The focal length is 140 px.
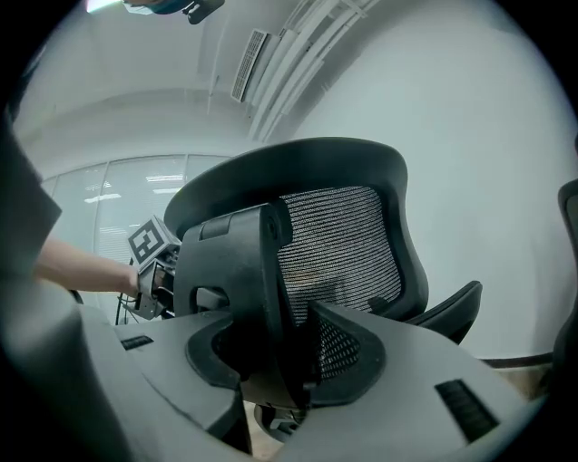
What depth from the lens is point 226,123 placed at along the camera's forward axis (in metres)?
1.596

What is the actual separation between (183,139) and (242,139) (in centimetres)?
81.1

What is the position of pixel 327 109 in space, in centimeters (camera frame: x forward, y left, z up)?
(115.3, -41.2, 131.8)

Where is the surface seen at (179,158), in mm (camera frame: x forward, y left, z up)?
(1269, 1323, 866)

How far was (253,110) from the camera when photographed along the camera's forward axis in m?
1.650

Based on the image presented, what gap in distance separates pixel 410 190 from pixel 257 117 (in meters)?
1.859

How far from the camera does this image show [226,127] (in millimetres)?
1593

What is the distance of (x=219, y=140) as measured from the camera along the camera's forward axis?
153.2 cm

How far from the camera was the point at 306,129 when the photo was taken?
58.53 inches

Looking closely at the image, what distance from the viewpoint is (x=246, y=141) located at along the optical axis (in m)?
1.727

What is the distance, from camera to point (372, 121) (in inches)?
31.57

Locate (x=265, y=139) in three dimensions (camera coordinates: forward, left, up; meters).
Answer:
(1.832, 0.358, 1.385)

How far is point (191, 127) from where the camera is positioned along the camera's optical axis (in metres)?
1.347

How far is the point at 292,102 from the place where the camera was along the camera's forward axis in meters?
1.303
